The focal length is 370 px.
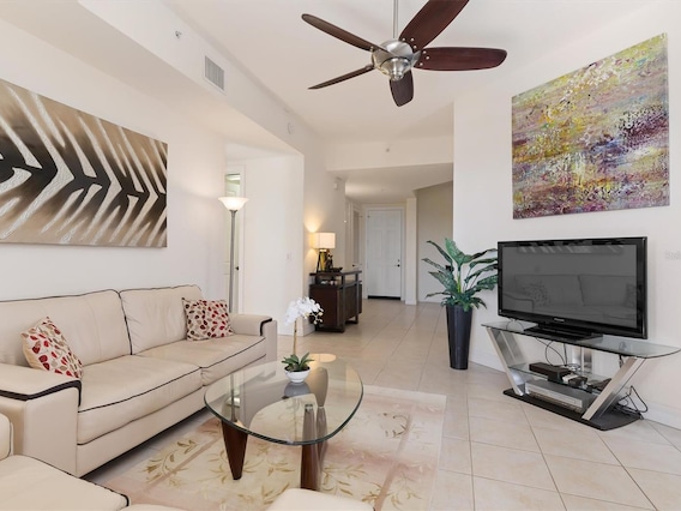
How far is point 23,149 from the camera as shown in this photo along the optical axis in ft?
7.22

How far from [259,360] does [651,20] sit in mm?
3829

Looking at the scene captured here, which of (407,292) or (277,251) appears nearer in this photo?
(277,251)

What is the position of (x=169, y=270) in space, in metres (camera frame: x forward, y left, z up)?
(3.48, 1.63, -0.14)

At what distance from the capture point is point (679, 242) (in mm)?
2573

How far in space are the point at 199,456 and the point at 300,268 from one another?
3350 millimetres

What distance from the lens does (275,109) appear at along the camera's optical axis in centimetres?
428

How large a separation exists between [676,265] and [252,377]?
9.38 feet

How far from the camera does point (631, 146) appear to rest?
110 inches

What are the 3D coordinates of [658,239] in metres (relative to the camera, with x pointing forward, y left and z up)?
(2.67, -2.17, 0.11)

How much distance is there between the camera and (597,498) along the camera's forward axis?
1793mm

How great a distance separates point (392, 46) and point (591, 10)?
1.66 metres

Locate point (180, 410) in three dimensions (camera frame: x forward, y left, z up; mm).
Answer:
(2252, 984, -952)

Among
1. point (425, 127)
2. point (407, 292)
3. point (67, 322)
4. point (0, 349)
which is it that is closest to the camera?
point (0, 349)

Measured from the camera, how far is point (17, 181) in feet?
7.14

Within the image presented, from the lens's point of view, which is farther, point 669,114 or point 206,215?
point 206,215

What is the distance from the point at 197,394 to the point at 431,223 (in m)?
7.71

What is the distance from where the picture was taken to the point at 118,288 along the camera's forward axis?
2.93 m

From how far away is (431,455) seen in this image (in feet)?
7.04

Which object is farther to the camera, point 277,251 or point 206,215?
point 277,251

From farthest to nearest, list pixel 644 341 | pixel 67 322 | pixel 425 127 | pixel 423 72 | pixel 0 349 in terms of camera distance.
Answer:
pixel 425 127
pixel 423 72
pixel 644 341
pixel 67 322
pixel 0 349

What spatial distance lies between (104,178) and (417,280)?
7.42m

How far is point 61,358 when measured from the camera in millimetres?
1889
